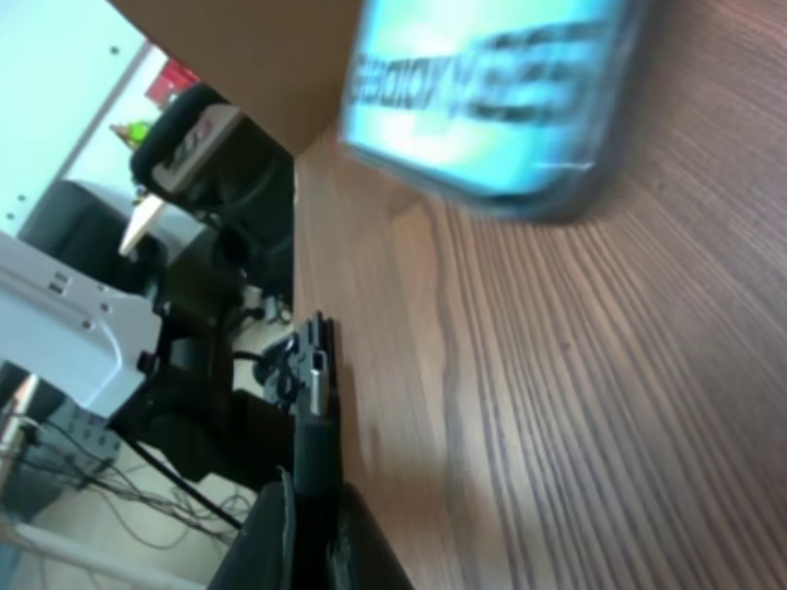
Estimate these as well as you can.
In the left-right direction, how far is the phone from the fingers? Centering the tool tip on the phone calls for a sideways translation of 21 mm to the right.
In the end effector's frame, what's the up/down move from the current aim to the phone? Measured in the wrist cam image, the phone's vertical distance from the end effector's aim line is 69 mm up.
